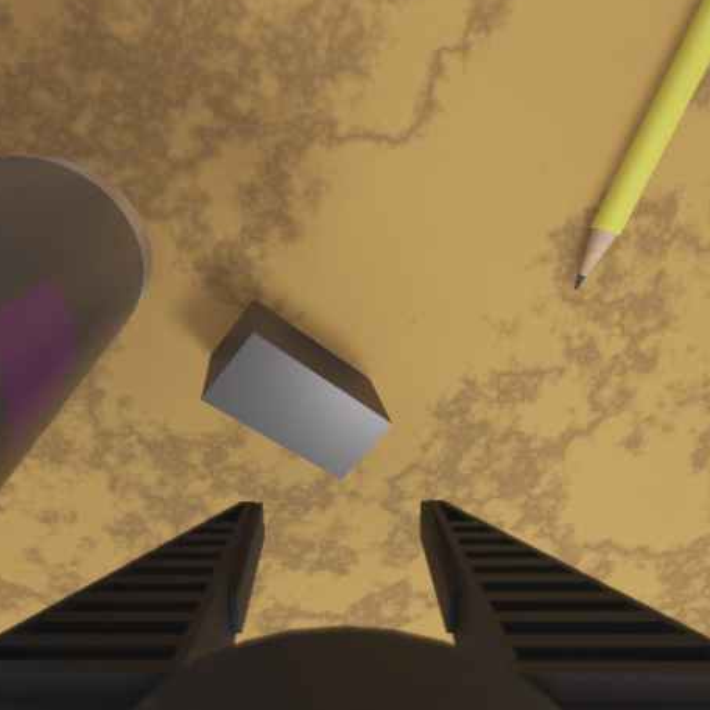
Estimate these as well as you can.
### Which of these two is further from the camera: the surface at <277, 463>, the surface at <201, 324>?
It would be the surface at <277, 463>.

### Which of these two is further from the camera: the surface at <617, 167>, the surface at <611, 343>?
It would be the surface at <611, 343>.

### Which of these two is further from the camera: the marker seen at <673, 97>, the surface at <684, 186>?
It would be the surface at <684, 186>.

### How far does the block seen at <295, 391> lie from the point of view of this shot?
I'd say 16.6 centimeters.

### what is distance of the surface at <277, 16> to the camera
Its depth is about 14.9 centimeters.

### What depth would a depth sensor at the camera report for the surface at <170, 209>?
I'd estimate 16.7 centimeters.

